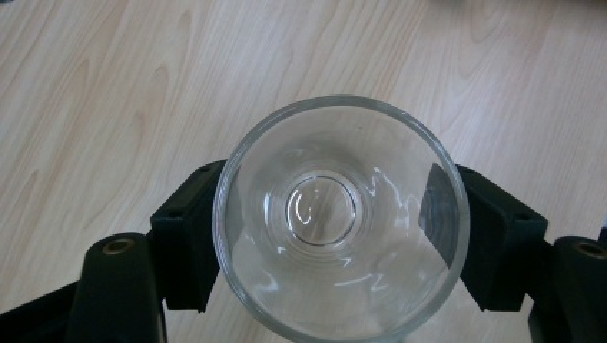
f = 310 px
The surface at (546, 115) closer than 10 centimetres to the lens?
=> no
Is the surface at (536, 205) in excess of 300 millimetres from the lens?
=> no
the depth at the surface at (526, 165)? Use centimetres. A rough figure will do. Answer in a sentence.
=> In camera coordinates, the surface at (526, 165) has a depth of 22 centimetres.
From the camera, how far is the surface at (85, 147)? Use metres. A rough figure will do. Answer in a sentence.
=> Measured from the camera, the surface at (85, 147) is 0.25 metres away.
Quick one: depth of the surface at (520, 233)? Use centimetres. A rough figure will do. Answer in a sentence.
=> The surface at (520, 233) lies at roughly 7 centimetres from the camera.
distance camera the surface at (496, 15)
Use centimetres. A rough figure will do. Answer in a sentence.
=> The estimated depth of the surface at (496, 15) from the camera is 24 centimetres.
